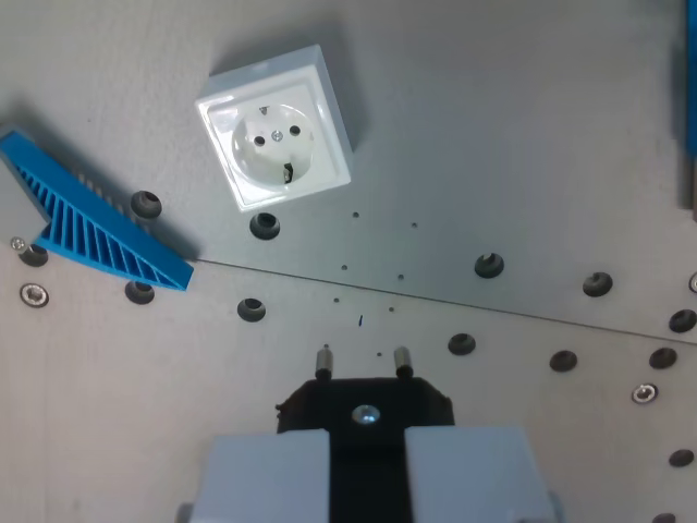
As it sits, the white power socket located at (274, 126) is 2 inches tall.
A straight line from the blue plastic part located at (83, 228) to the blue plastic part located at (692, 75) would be 13 inches long.
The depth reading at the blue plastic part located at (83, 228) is 15 inches.
